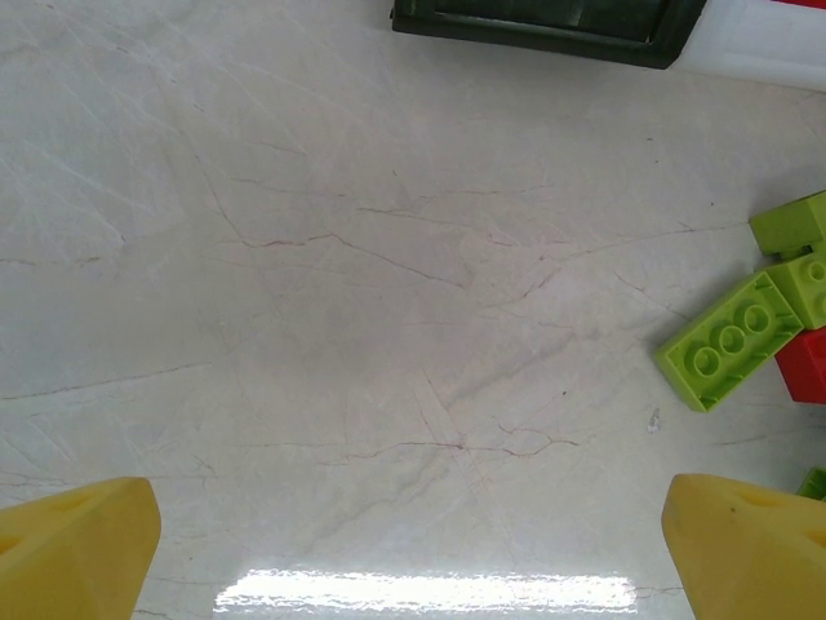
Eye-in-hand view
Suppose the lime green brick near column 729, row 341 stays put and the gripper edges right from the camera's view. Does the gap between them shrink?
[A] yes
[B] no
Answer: A
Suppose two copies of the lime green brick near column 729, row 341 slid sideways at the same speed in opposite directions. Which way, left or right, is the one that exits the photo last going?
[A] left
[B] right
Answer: A
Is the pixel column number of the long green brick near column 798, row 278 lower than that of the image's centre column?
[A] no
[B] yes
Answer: A
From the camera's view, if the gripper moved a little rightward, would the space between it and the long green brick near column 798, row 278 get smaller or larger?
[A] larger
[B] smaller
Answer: B
